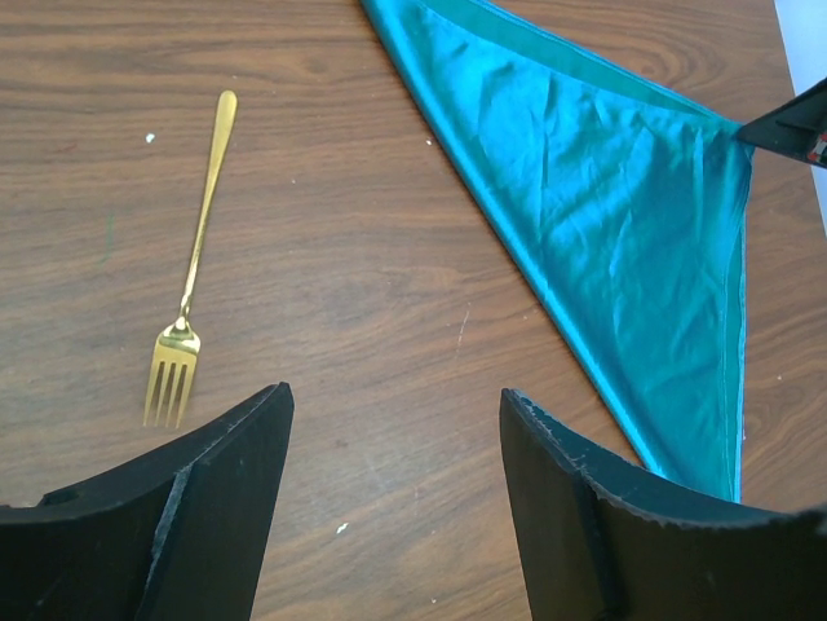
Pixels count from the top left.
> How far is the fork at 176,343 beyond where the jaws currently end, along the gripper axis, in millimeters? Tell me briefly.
Looking down the gripper's axis, the fingertips are behind the fork at 176,343 by 107 millimeters.
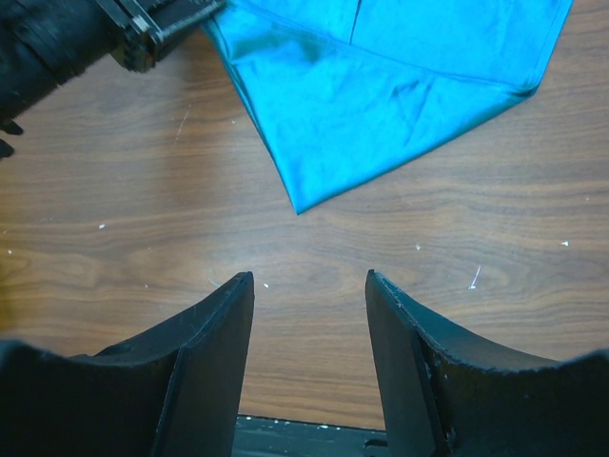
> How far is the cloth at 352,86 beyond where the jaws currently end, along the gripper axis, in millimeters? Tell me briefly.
Looking down the gripper's axis, the fingertips are behind the cloth at 352,86 by 251 millimeters.
